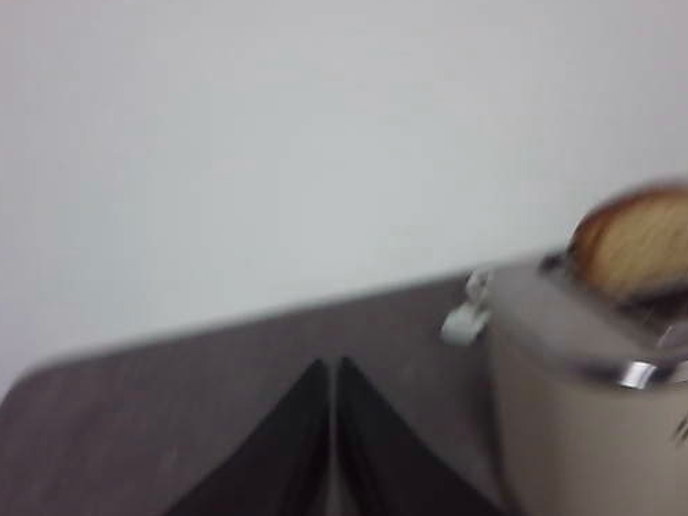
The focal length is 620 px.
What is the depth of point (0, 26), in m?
0.67
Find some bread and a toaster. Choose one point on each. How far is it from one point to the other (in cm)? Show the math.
Bread: pixel (661, 232), depth ≈ 38.5 cm
Toaster: pixel (630, 398), depth ≈ 29.4 cm
Gap across the image ≈ 9.8 cm
Depth gap = 38.5 − 29.4 = 9.1 cm
Distance = √(gap across the image² + depth gap²) = √(9.8² + 9.1²) = 13.4 cm
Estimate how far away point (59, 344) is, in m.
0.78
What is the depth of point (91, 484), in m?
0.57
